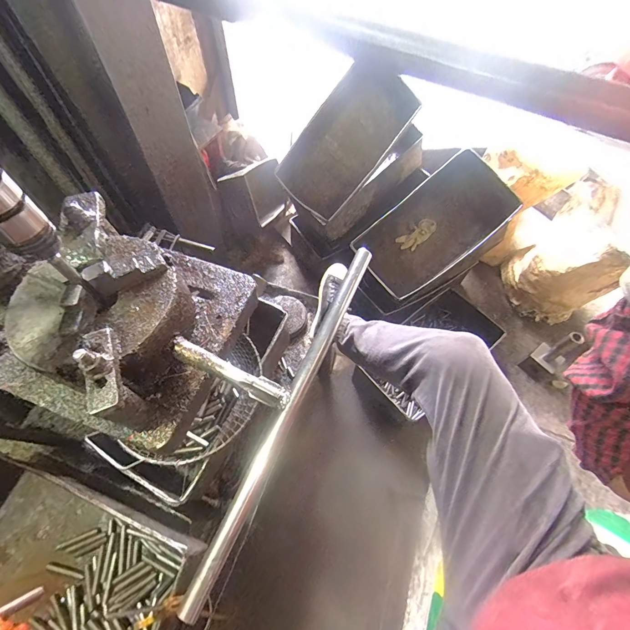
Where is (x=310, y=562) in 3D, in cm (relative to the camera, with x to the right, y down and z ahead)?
(-1.6, 84.2, 112.3)

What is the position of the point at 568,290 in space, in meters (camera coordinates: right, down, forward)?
(1.062, -0.104, 1.386)

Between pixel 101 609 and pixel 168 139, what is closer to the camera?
pixel 101 609

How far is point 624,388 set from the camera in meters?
0.263

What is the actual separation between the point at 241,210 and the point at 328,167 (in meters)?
0.469

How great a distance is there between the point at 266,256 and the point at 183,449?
4.067 ft

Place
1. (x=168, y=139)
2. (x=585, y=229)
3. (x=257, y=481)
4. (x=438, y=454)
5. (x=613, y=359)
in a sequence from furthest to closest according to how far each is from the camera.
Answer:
(x=585, y=229), (x=168, y=139), (x=438, y=454), (x=257, y=481), (x=613, y=359)

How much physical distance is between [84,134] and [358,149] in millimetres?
1053

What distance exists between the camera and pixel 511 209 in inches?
50.36

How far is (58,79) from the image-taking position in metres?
0.967

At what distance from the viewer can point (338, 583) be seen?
109.6 cm

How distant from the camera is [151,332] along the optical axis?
37.7 cm

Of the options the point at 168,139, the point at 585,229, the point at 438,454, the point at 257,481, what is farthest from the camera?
the point at 585,229

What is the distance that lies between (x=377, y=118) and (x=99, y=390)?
1444 millimetres

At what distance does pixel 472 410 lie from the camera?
0.543 metres

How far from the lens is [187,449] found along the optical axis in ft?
2.231

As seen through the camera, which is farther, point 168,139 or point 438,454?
point 168,139

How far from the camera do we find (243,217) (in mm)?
1633

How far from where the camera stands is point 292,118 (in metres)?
2.021

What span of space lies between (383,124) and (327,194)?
387mm

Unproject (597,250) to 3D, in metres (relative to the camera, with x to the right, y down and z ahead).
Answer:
(1.007, -0.230, 1.179)

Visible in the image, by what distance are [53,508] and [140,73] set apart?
101.3cm

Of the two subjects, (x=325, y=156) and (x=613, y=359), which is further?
(x=325, y=156)
